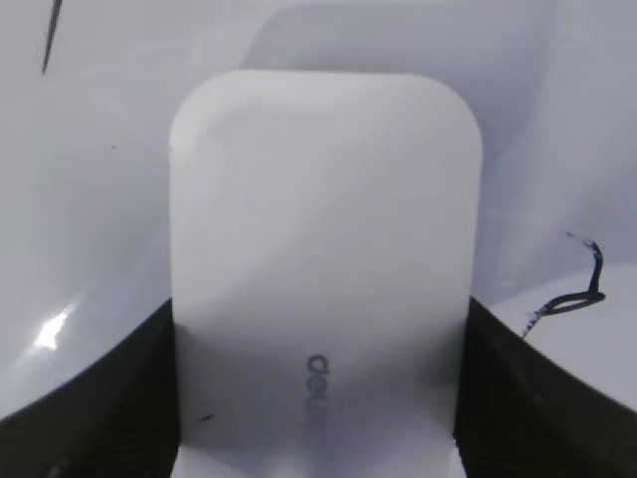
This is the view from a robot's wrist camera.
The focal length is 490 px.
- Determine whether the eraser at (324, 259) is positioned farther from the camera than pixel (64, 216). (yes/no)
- no
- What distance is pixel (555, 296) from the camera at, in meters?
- 0.144 m
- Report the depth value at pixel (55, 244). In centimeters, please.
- 14.1 cm
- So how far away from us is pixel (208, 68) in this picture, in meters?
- 0.128 m
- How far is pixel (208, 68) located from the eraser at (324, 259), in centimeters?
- 6.4 cm
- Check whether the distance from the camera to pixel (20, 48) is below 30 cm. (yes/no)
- yes
